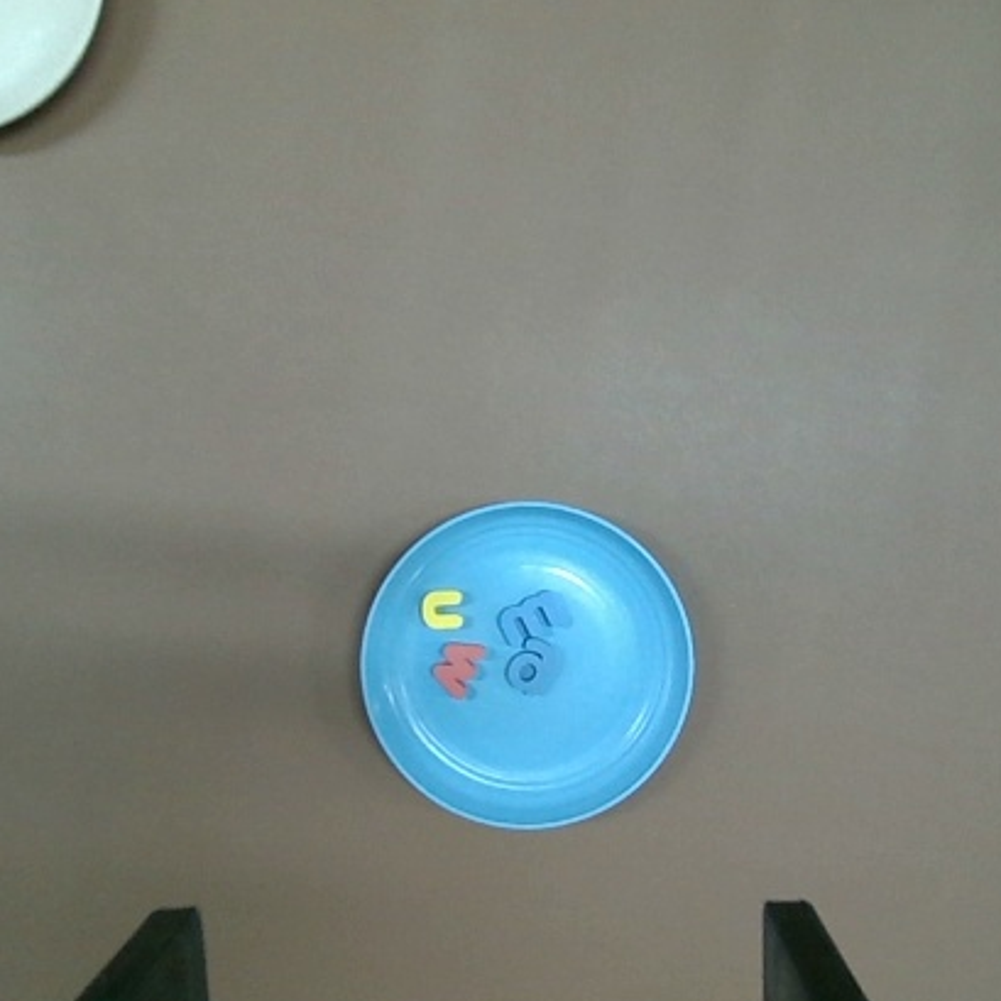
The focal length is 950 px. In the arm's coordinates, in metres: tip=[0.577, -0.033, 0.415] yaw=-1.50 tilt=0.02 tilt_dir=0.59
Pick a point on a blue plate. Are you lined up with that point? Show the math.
Blue plate: at (605, 715)
Where the gripper would land: (532, 605)
Offset right in the image ≈ 0.043 m
Offset up in the image ≈ -0.069 m
Image right, in the arm's axes = (cos(yaw), sin(yaw)) = (cos(-1.50), sin(-1.50)) = (0.071, -0.997)
Image up, in the arm's axes = (-sin(yaw), cos(yaw)) = (0.997, 0.071)
Move = offset right × image right + offset up × image up = 0.043 × (0.071, -0.997) + (-0.069) × (0.997, 0.071) = (-0.066, -0.048) m
New position = tip + move = (0.577, -0.033) + (-0.066, -0.048) = (0.511, -0.081) m
Distance to move = √((-0.066)² + (-0.048)²) = 0.082 m
Lined up (within 0.02 m)? 0.082 ≥ 0.02, so no
